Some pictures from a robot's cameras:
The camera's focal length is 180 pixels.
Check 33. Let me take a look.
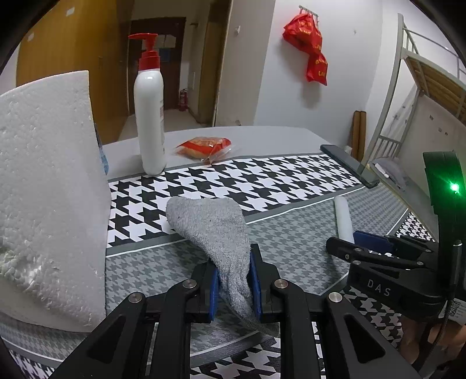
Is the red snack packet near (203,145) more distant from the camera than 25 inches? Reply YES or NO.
NO
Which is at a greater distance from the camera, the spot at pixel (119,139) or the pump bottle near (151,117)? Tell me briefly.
the spot at pixel (119,139)
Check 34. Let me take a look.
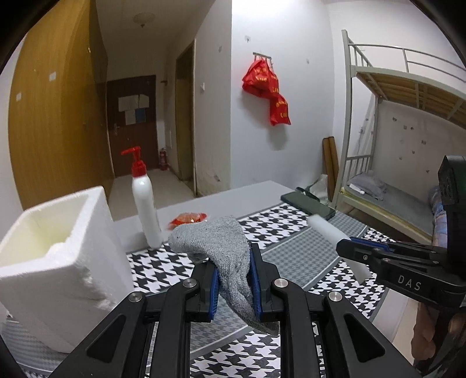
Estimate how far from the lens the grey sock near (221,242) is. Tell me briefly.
Roughly 4.2 inches from the viewpoint.
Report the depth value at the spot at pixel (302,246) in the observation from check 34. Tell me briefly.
It's roughly 13.5 inches from the lens.
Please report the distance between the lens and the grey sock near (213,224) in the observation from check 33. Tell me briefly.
Approximately 4.6 inches.
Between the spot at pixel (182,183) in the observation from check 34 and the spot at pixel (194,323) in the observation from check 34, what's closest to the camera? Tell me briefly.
That's the spot at pixel (194,323) in the observation from check 34.
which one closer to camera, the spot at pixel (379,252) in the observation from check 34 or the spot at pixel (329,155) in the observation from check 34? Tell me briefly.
Looks like the spot at pixel (379,252) in the observation from check 34.
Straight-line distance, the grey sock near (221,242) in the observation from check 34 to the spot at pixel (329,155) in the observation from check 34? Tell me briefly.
That's roughly 93.9 inches.
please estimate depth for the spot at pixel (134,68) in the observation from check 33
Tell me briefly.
Estimated at 87.1 inches.
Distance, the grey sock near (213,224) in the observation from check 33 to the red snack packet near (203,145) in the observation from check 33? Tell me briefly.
I get 7.5 inches.
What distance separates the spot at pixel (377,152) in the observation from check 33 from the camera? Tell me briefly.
43.1 inches.
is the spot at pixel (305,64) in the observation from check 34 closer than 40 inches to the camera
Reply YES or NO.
NO
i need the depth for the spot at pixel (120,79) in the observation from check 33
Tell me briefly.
Somewhere near 70.5 inches.
